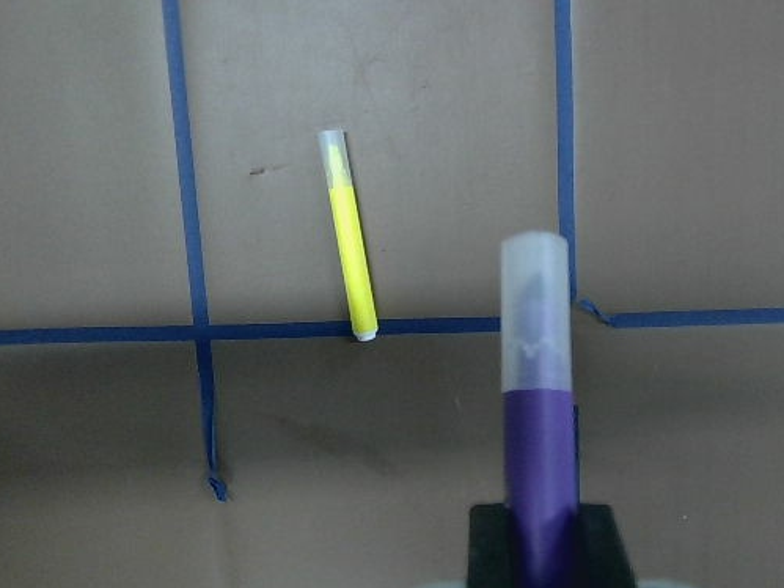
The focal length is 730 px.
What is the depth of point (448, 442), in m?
0.482
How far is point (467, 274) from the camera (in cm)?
46.6
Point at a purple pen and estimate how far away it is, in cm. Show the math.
Position in the image: (542, 485)
Endpoints: (506, 444), (574, 441)
Span in the image = sqrt((574 - 506)**2 + (444 - 441)**2) = 68 px
Real span ~ 1.5 cm
Distance = focal length * real span / span in the image = 730 * 1.5 / 68 = 16.1 cm
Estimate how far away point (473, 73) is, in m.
0.448
